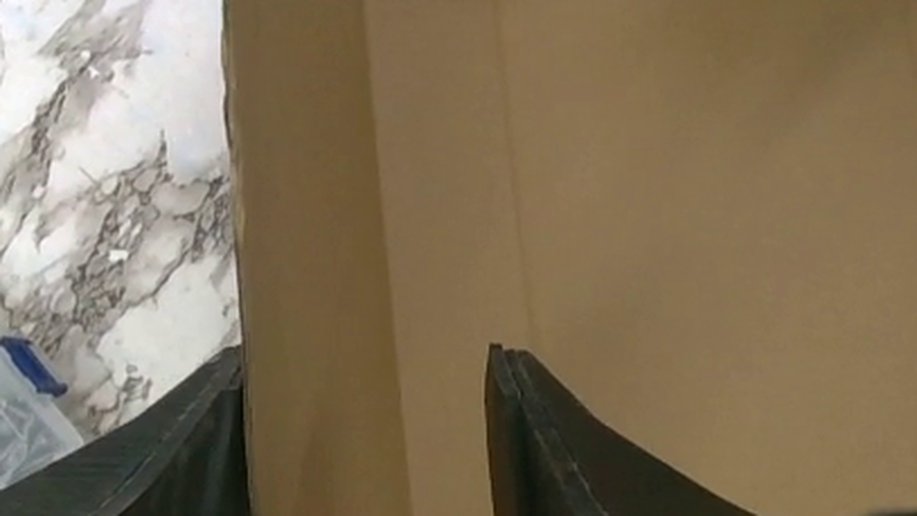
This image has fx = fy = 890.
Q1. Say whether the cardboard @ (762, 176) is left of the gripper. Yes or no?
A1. no

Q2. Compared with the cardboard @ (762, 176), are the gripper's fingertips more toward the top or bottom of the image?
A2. The gripper's fingertips are closer to the bottom edge than the cardboard @ (762, 176).

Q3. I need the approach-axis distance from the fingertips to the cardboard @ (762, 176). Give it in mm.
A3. Still 183mm.

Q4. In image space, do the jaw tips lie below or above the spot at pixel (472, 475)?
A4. The jaw tips appear above the spot at pixel (472, 475) in the image.

